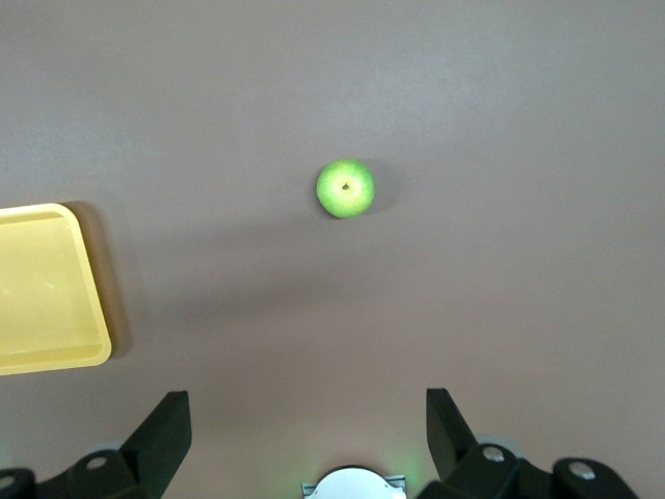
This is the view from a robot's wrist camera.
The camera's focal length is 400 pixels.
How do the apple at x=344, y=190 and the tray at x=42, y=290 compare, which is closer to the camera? apple
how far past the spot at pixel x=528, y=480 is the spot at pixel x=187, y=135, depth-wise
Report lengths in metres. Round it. 0.48
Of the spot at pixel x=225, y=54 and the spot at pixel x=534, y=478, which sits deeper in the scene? spot at pixel x=225, y=54
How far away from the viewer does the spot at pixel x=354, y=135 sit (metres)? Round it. 0.57
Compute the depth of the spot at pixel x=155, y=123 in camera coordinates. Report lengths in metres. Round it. 0.58
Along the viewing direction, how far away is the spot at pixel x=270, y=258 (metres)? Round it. 0.62
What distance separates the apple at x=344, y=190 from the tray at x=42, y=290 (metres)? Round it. 0.52
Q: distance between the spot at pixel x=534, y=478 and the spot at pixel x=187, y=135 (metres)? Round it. 0.59
